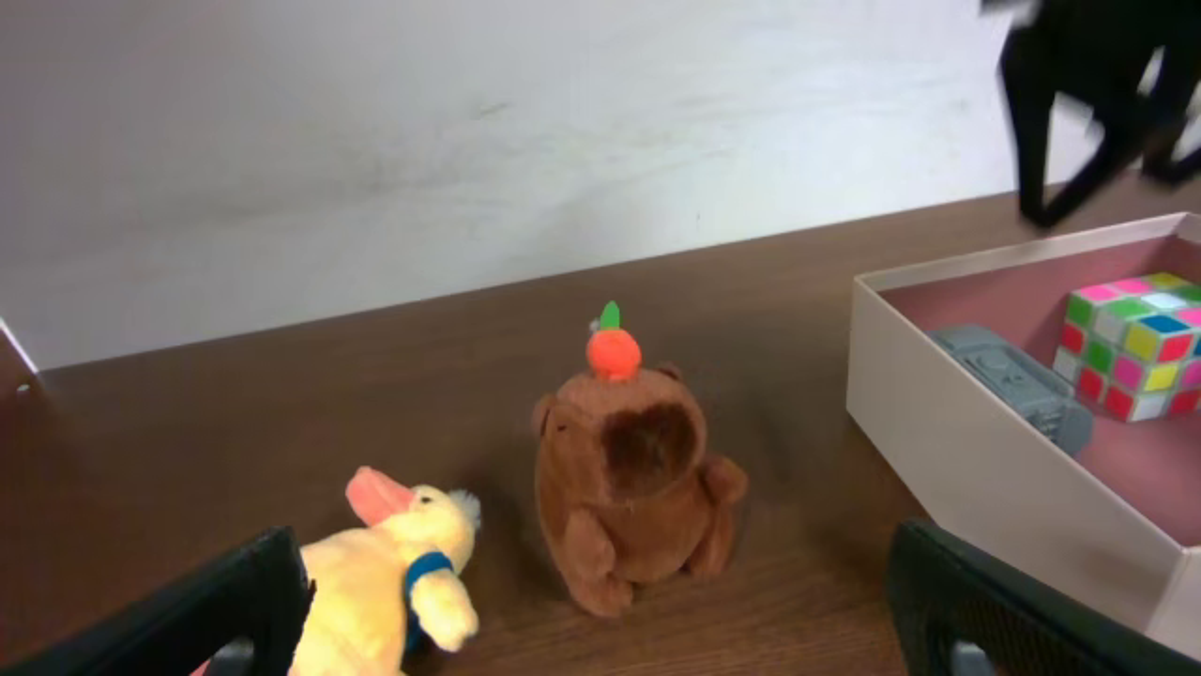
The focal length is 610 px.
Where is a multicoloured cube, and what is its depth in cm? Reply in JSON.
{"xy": [1128, 355], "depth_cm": 31.7}
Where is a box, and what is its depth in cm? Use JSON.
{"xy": [1091, 522], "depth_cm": 19.4}
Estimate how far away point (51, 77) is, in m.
0.508
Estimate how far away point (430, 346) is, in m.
0.537
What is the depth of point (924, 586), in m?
0.085
